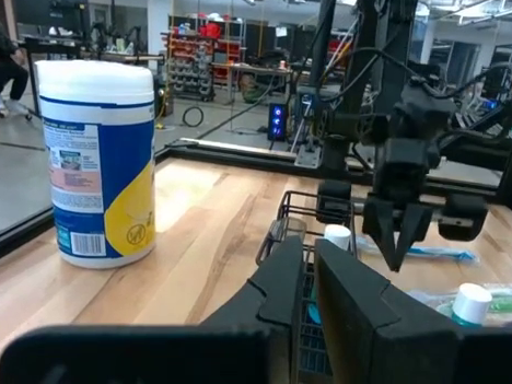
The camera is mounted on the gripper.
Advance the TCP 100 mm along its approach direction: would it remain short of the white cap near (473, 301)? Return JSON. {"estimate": true}
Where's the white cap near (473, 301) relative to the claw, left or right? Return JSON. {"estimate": "right"}
